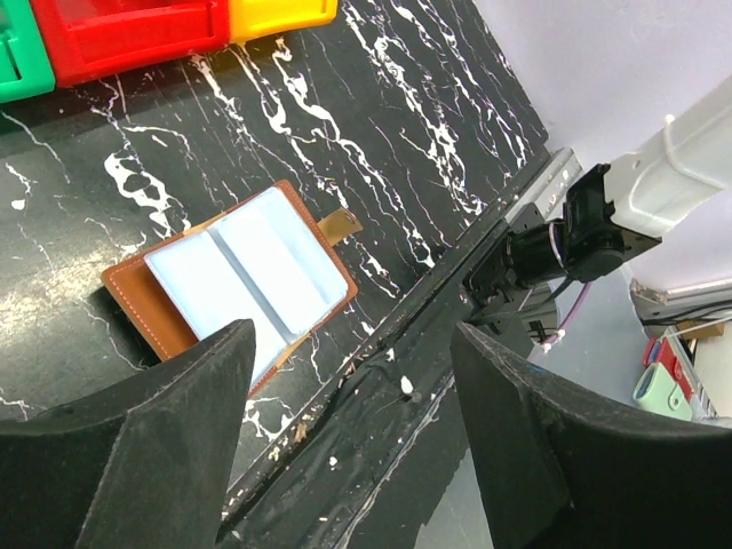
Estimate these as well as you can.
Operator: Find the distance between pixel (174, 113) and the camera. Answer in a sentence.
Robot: Measured from the camera, pixel (174, 113) is 30.3 cm away.
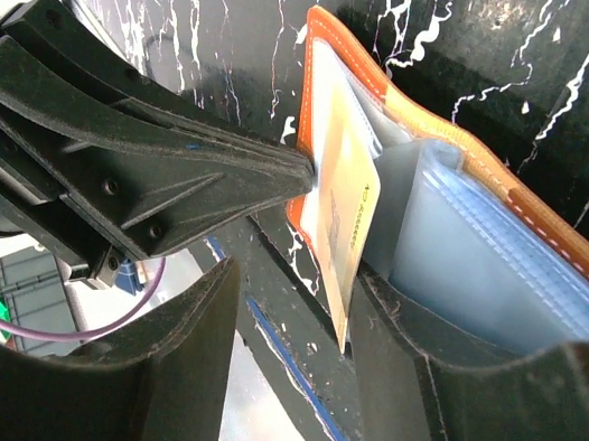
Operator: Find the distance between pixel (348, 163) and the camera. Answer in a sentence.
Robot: Measured from the camera, pixel (348, 163) is 13.5 cm away.
